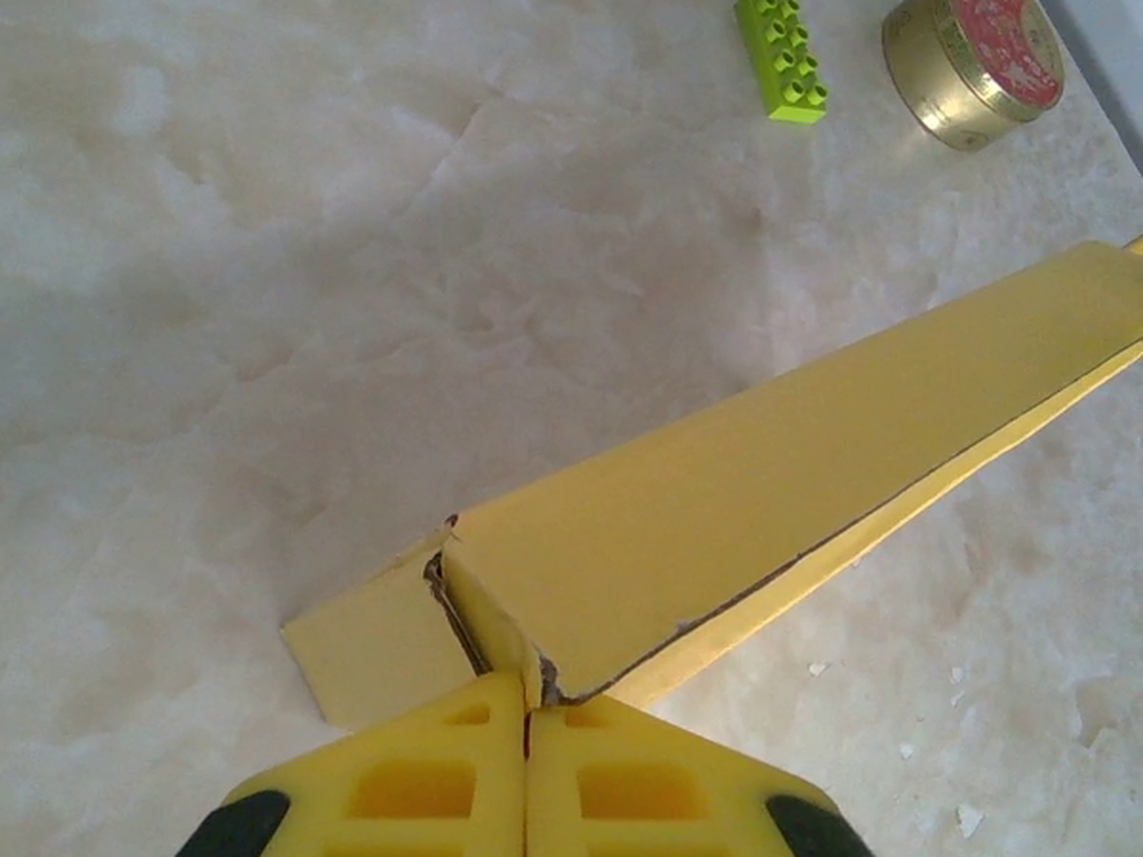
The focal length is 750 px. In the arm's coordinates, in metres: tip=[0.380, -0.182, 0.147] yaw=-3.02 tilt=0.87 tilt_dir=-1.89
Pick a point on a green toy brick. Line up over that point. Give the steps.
Green toy brick: at (793, 94)
Spot straight below the gripper: (325, 699)
Gap right in the picture ≈ 0.194 m
Gap up in the picture ≈ 0.267 m
Picture right, in the arm's axes = (cos(yaw), sin(yaw)) = (cos(-3.02), sin(-3.02)) = (-0.993, -0.121)
Picture up, in the arm's axes = (-sin(yaw), cos(yaw)) = (0.121, -0.993)
Move = gap right × picture right + gap up × picture up = 0.194 × (-0.993, -0.121) + 0.267 × (0.121, -0.993) = (-0.160, -0.289) m
Target = tip + move = (0.380, -0.182) + (-0.160, -0.289) = (0.220, -0.471) m
Length of the move = √((-0.160)² + (-0.289)²) = 0.330 m
Lined up to begin with (within 0.02 m)? 0.330 ≥ 0.02, so no
